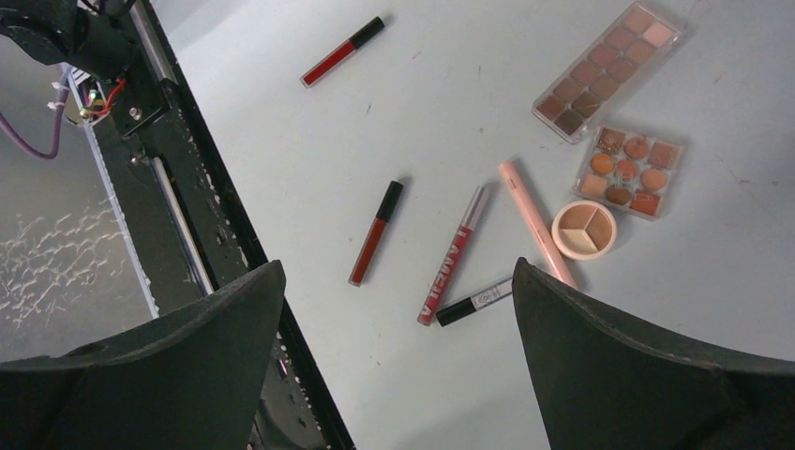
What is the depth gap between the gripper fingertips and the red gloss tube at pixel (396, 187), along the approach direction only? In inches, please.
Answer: Approximately 7.3 inches.
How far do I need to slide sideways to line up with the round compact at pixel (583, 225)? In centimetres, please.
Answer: Around 15.2 centimetres to the right.
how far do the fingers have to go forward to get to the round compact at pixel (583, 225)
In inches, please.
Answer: About 5.0 inches, forward only.
